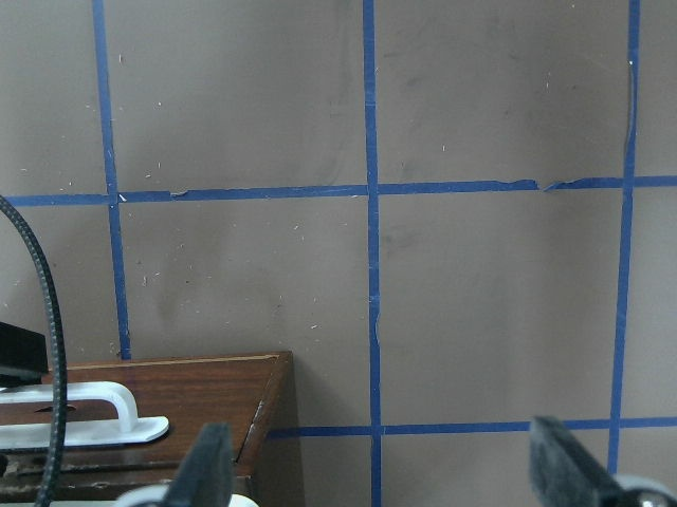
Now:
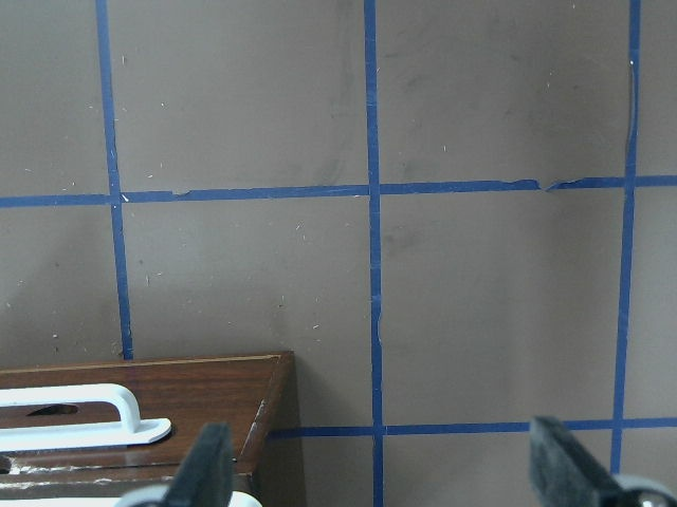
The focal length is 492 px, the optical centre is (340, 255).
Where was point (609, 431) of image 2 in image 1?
[607, 431]
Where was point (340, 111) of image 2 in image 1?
[338, 111]
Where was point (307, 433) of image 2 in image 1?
[305, 433]
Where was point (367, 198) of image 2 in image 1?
[366, 197]
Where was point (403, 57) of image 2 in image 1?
[402, 57]
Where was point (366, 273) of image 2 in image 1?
[364, 273]
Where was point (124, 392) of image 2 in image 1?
[122, 391]
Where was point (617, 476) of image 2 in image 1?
[616, 476]
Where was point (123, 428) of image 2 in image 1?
[120, 426]
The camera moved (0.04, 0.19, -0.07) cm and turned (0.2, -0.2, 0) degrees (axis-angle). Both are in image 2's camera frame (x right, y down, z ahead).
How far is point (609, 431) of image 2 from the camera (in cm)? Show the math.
In image 1: (607, 431)
Lens distortion: small
With the camera's turn undone = (607, 431) rotated by (-0.2, 0.2, 0) degrees = (610, 433)
Parallax in y = 433 - 431 = 2 px, too small to triangulate
Estimated depth: about 48.4 cm
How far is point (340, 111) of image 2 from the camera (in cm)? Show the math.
In image 1: (338, 111)
Lens distortion: small
With the camera's turn undone = (338, 111) rotated by (-0.2, 0.2, 0) degrees = (340, 113)
Parallax in y = 113 - 111 = 2 px, too small to triangulate
Estimated depth: about 44.6 cm
